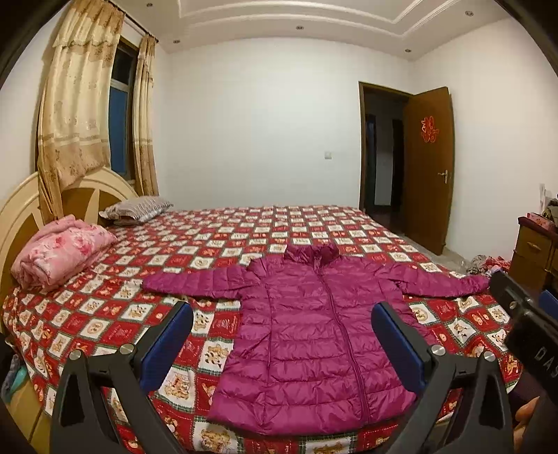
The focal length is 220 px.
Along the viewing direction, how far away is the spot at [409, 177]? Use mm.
2578 mm, roughly.

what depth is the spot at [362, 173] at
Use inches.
About 99 in.

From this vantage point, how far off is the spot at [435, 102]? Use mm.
1722 mm from the camera.

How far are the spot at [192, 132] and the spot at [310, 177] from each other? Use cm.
They're about 150 cm apart.

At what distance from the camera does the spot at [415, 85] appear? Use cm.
I'd say 211 cm.

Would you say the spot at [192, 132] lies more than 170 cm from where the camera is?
Yes

